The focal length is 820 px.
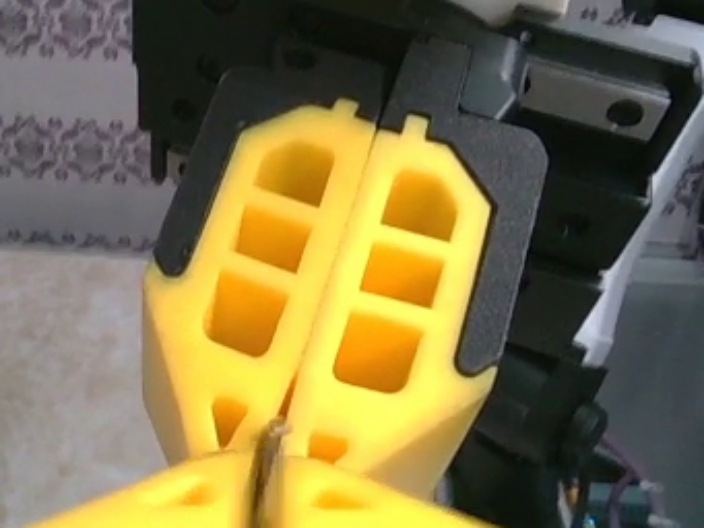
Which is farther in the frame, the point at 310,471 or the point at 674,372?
the point at 674,372

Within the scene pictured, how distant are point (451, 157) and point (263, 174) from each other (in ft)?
0.09

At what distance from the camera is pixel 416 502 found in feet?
0.27

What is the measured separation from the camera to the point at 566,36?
0.15 m

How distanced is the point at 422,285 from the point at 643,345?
2.111 feet

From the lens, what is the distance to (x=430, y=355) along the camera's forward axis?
0.11 meters

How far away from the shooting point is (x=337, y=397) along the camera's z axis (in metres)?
0.11

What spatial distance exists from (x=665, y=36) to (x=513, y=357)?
0.19 m

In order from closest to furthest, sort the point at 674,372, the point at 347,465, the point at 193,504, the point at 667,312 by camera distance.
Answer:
the point at 193,504
the point at 347,465
the point at 674,372
the point at 667,312

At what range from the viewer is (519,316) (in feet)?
0.58

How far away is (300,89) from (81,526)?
79 millimetres

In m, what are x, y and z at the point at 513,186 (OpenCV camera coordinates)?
(0.024, -0.012, 0.125)

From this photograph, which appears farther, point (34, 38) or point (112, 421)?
point (34, 38)

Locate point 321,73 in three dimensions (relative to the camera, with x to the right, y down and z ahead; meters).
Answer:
(-0.005, -0.032, 0.133)

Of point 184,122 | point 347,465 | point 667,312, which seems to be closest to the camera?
point 347,465

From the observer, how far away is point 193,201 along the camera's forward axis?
4.69 inches

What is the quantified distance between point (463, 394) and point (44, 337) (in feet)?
2.01

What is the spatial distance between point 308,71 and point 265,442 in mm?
62

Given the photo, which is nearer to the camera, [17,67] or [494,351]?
[494,351]

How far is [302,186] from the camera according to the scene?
12.9 cm

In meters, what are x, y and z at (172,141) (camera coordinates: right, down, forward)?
(-0.039, -0.026, 0.171)

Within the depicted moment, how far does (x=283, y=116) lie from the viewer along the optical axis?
12.6 cm

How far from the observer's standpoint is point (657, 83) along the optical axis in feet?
0.49
